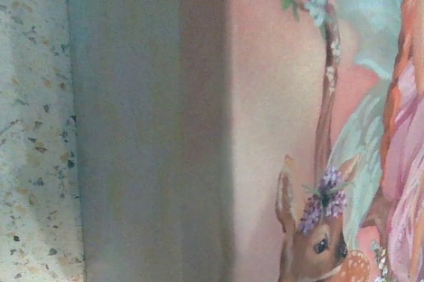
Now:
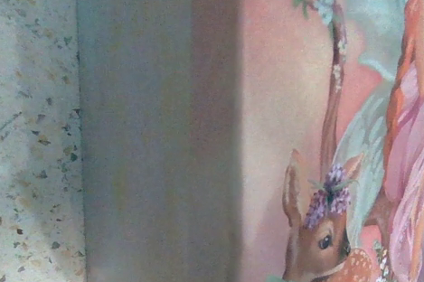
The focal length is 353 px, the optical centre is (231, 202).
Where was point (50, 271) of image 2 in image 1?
[47, 278]
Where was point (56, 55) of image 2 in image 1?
[53, 62]
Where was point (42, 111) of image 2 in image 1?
[38, 118]
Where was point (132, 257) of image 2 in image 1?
[128, 266]
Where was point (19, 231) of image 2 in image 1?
[16, 238]
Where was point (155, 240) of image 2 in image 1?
[149, 251]
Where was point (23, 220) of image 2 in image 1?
[19, 227]
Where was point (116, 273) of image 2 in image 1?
[112, 281]
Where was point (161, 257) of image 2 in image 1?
[156, 268]
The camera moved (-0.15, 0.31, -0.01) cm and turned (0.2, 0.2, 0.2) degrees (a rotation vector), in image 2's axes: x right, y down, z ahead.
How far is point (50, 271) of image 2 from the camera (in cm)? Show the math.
In image 1: (47, 278)
Lens distortion: small
Without the rotation = (47, 278) rotated by (-0.2, -0.2, -0.2) degrees = (46, 280)
Parallax in y = 280 − 271 = 9 px, too small to triangulate
Depth ≈ 12.6 cm
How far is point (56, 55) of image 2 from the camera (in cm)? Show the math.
In image 1: (53, 62)
Lens distortion: small
Without the rotation = (53, 62) rotated by (-0.2, -0.2, -0.2) degrees = (51, 64)
Parallax in y = 64 − 55 = 9 px, too small to triangulate
Depth ≈ 11.4 cm
